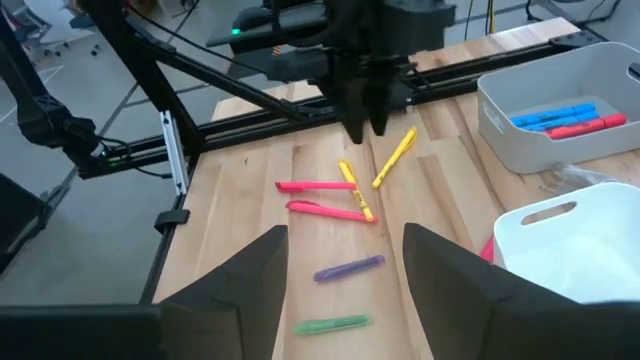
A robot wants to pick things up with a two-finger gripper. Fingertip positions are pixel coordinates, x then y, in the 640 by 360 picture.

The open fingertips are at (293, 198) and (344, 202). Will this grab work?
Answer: No

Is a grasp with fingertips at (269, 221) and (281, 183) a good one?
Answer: No

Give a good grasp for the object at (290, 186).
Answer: [[325, 180], [328, 225]]

